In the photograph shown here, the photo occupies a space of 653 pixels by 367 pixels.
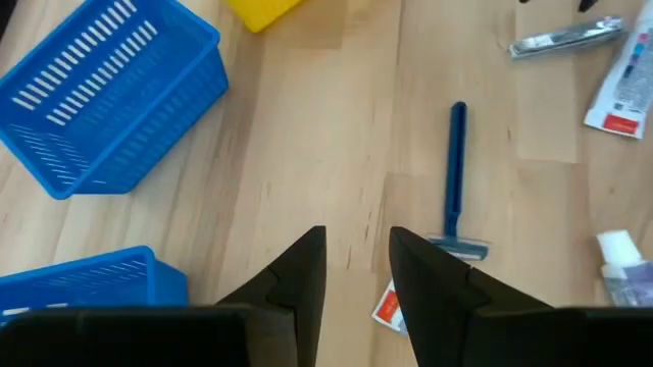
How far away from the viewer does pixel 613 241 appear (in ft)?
0.66

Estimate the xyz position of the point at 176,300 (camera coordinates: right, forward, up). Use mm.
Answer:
(-100, 214, -74)

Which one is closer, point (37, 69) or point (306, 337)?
point (306, 337)

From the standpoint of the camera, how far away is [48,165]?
0.744 feet

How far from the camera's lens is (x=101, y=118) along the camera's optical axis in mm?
285

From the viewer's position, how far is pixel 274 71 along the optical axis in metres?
0.28

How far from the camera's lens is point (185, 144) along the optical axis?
0.27 m

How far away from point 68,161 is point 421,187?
268 mm

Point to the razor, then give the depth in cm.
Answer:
(455,172), 23.5 cm

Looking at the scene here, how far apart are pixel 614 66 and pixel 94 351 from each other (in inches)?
12.81

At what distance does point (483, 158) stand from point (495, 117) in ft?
0.11

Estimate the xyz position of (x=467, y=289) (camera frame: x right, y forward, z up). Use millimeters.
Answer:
(27, 65, -20)

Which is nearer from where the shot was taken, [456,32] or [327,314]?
[327,314]

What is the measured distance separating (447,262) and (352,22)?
0.852 ft

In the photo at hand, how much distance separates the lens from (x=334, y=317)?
22.4cm

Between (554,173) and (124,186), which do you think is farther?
(124,186)

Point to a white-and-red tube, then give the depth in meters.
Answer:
(386, 307), 0.219 meters

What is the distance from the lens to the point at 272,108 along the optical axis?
270 millimetres

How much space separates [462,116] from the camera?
242 mm
